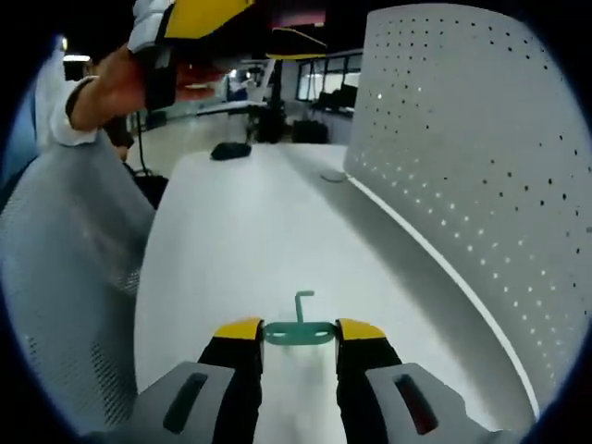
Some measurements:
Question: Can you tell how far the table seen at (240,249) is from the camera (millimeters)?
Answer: 207 mm.

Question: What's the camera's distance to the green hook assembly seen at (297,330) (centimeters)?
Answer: 10.4 cm.

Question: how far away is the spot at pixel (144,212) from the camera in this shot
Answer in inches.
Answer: 8.7 in.

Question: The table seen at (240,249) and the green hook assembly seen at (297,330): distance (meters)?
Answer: 0.126 m.

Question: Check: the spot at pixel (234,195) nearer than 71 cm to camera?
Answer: Yes.

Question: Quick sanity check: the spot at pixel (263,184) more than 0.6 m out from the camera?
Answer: No.

